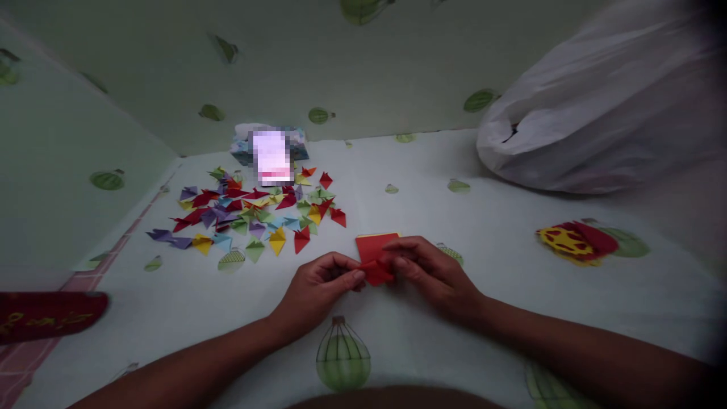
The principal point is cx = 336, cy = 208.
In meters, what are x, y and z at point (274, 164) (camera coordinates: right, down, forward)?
(-0.138, -0.130, 0.396)

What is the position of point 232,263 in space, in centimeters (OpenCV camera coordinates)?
(-17.0, 12.0, 29.1)

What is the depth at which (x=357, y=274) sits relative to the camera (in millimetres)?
209

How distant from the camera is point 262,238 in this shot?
12.53 inches

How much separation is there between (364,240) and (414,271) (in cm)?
10.9

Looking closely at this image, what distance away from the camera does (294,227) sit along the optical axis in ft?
1.073

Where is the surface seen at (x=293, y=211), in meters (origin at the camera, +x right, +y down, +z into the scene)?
(-0.085, 0.008, 0.351)

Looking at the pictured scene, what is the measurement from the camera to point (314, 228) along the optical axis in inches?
12.60

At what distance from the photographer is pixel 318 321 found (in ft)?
0.631

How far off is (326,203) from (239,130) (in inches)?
12.42

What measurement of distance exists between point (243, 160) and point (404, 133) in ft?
1.474

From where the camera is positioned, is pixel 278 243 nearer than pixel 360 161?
Yes

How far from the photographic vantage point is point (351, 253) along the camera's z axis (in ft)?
0.923

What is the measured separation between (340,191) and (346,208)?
62mm

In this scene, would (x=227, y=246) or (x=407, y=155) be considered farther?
(x=407, y=155)

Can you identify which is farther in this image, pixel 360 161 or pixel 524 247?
pixel 360 161

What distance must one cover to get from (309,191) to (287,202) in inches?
2.17

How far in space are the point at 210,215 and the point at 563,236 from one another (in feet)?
1.999

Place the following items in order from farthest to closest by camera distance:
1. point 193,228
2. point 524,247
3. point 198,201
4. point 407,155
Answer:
point 407,155, point 198,201, point 193,228, point 524,247

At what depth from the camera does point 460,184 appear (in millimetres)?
364

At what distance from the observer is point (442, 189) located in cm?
36.0

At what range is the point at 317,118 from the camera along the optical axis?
43.1 cm

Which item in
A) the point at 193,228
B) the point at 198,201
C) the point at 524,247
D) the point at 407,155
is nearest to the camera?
the point at 524,247
